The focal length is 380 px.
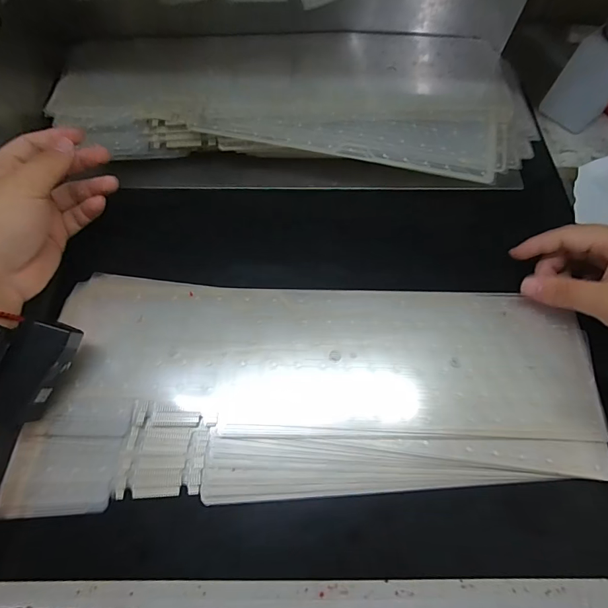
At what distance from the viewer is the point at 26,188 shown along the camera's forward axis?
0.265 metres

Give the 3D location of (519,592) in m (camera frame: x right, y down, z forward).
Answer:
(0.140, 0.187, 0.249)

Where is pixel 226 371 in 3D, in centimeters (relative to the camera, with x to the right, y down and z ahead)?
(-5.9, 5.1, 29.0)

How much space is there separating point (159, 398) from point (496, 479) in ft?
0.811

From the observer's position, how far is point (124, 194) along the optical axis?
0.329m

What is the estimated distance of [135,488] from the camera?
27.0cm

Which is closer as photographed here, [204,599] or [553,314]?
[204,599]

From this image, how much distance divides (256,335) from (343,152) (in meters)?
0.181

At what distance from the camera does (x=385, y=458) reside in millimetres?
271

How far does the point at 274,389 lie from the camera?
285mm

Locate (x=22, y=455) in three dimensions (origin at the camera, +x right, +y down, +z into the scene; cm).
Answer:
(-20.1, 10.7, 27.4)

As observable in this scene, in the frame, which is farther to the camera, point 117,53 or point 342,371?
point 117,53

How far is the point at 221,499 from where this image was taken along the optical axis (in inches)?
10.46

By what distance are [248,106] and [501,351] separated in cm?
31.6

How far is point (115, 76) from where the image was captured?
0.394 m

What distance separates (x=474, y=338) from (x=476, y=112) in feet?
0.704

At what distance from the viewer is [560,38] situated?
497 mm

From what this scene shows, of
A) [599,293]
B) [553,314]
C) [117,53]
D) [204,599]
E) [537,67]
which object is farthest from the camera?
[537,67]

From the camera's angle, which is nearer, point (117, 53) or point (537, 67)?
point (117, 53)

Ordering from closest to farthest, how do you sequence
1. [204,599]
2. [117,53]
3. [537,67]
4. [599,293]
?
[204,599] < [599,293] < [117,53] < [537,67]

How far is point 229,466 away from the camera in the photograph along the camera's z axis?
0.270m

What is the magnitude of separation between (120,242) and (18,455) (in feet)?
0.576

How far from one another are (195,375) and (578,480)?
282 mm
